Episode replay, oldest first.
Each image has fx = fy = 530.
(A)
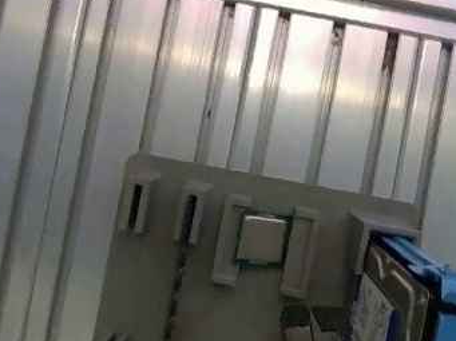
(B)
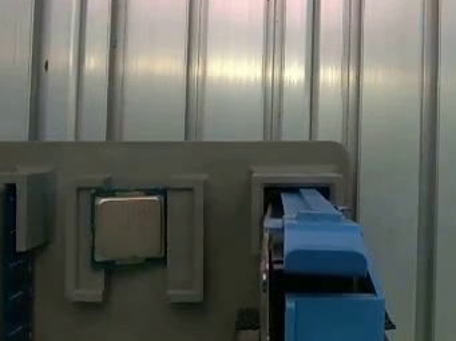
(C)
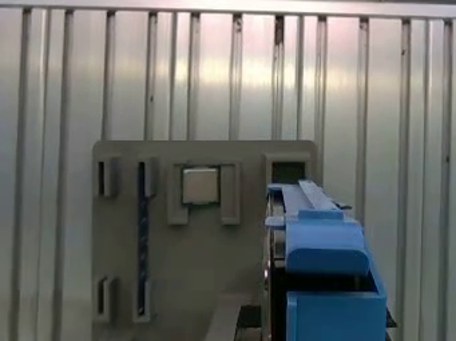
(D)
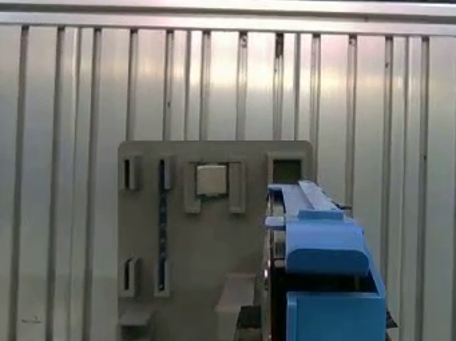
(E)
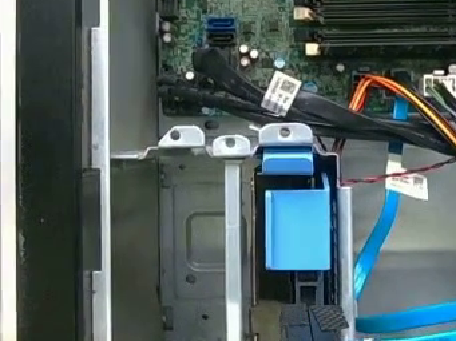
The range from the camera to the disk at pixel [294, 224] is 17.3 centimetres.
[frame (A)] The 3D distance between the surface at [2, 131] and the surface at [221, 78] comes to 15.9 centimetres.
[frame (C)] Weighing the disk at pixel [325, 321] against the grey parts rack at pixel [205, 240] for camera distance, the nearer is the disk.
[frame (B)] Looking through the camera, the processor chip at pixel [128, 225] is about 25.9 centimetres away.
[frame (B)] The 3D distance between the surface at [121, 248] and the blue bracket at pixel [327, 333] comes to 16.2 centimetres.
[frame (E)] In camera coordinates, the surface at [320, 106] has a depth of 24.1 centimetres.
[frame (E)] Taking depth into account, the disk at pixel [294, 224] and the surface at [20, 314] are 8.8 centimetres apart.
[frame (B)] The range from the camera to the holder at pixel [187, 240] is 25.9 centimetres.
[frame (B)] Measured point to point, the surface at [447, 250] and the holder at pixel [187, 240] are 13.0 centimetres apart.
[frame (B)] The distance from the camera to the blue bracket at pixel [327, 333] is 11.3 centimetres.
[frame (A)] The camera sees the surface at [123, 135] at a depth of 38.2 centimetres.
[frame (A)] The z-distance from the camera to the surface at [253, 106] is 37.6 centimetres.
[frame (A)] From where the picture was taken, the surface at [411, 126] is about 37.0 centimetres away.
